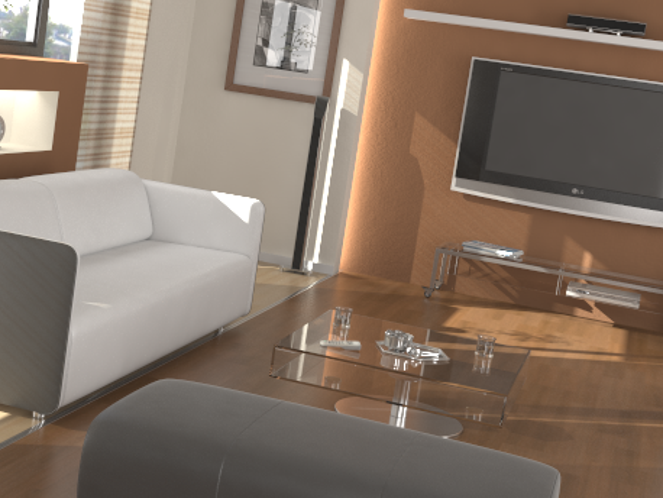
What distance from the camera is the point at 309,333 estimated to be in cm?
526

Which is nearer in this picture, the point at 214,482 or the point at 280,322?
the point at 214,482

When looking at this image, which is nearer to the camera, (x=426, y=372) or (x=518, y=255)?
(x=426, y=372)

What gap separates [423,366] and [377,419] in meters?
0.38

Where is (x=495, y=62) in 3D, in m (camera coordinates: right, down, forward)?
(1.05, -1.20, 8.36)

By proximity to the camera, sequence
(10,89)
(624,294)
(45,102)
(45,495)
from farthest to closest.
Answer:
(624,294)
(45,102)
(10,89)
(45,495)

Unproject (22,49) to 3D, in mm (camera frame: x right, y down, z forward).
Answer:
(-1673, -1077, 6813)

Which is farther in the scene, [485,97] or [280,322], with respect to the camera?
[485,97]

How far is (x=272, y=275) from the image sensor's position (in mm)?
8209

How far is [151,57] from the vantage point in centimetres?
806

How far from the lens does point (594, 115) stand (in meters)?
8.25

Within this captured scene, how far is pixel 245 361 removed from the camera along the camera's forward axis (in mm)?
5886

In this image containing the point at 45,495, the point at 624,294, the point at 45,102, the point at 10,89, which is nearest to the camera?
the point at 45,495

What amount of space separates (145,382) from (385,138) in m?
3.83

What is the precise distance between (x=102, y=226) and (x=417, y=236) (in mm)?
3182

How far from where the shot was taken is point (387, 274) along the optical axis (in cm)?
878

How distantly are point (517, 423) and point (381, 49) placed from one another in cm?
371

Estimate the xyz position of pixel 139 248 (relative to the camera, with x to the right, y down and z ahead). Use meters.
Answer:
(-0.94, 0.00, 6.25)

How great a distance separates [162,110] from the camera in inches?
332

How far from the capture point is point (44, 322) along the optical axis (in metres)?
4.42

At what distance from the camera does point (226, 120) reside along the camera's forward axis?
8677 mm

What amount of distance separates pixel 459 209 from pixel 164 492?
17.5 ft

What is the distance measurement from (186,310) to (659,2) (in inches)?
163
